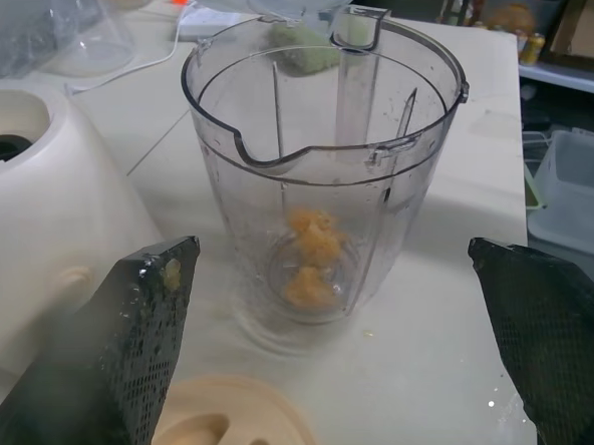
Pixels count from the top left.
Is the gap between the camera and point <390, 342> smaller than 0.1 m? Write 1 for yes and 0 for no. -> 0
When you look at this photo, can you tell me which of the two, point <580, 412> or point <318, 367>, is positioned farther away from the camera that took it? -> point <318, 367>
I want the one farther from the camera, point <587, 288> or point <356, 89>. -> point <356, 89>
How far is point <201, 66> from me, looking through this camera? -> 0.189 m
How far back from the lens is point <405, 92>? -> 0.215 m
